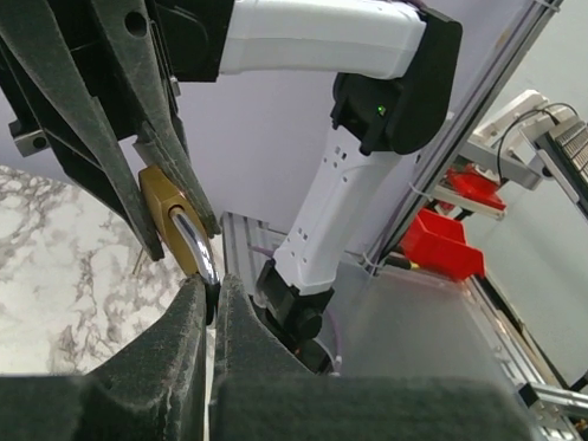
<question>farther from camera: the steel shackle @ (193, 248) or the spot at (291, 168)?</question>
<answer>spot at (291, 168)</answer>
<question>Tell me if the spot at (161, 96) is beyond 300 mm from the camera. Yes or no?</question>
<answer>No</answer>
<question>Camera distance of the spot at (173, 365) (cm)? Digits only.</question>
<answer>8</answer>
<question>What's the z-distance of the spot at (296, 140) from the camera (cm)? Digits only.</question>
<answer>87</answer>
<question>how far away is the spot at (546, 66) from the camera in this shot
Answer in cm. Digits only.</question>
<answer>285</answer>
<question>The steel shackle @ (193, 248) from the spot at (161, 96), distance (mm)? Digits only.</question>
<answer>59</answer>
